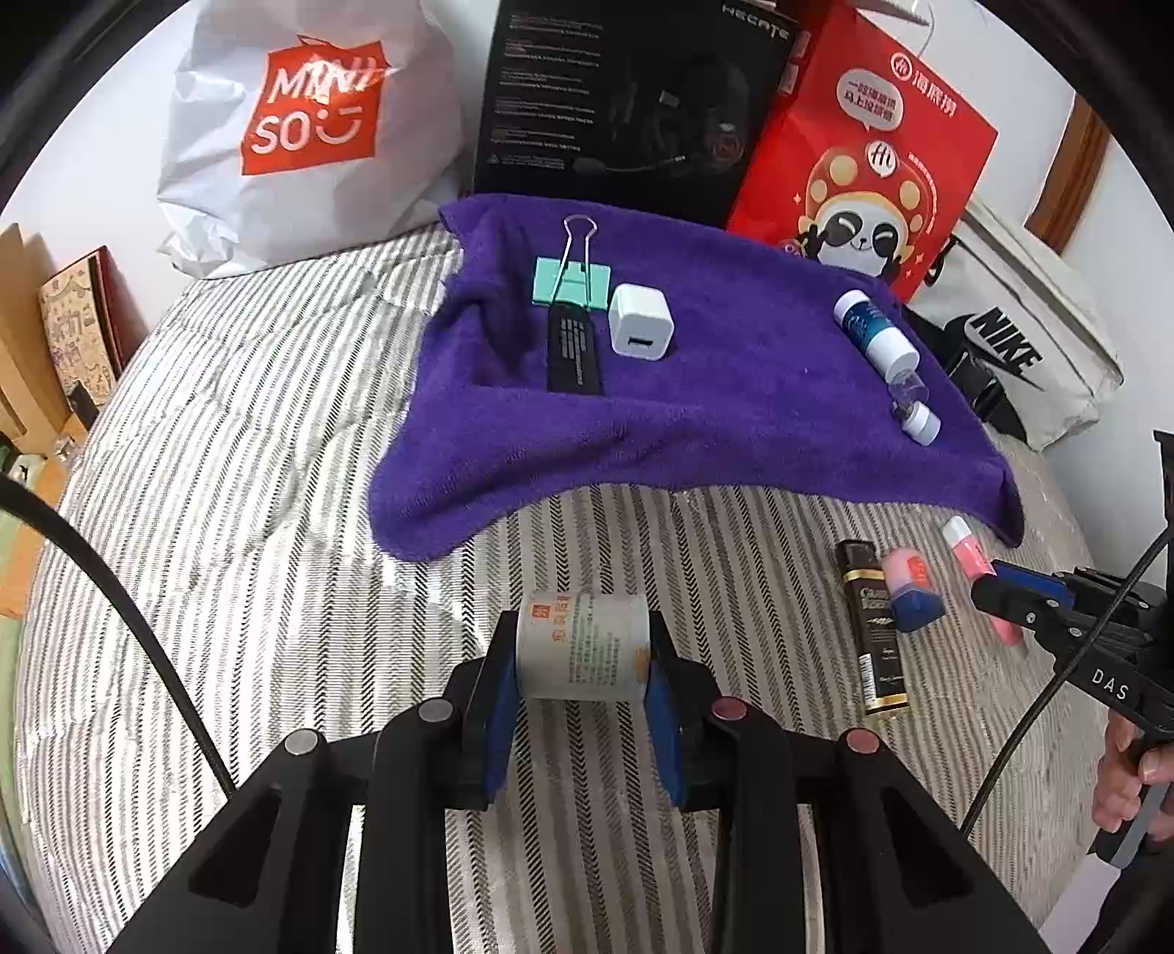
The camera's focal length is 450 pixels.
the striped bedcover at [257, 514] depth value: 140 millimeters
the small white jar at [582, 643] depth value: 99 millimeters
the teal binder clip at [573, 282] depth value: 224 millimeters
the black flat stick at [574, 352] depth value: 189 millimeters
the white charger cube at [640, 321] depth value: 197 millimeters
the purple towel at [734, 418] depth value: 155 millimeters
